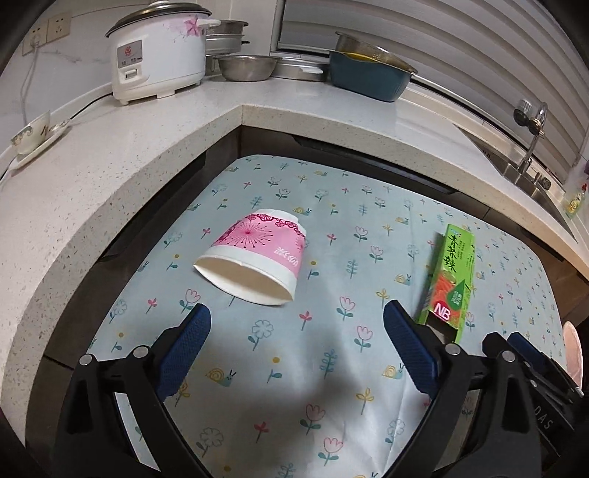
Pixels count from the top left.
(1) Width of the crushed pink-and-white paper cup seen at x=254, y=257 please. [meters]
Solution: Looks like 0.076 meters.
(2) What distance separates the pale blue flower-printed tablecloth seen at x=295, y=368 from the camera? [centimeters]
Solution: 14.8 centimeters or so.
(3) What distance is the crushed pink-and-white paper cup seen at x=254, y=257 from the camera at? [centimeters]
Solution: Somewhere near 16.5 centimeters.
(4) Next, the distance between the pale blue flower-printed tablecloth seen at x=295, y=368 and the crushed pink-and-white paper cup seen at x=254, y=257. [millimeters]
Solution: About 89 millimeters apart.
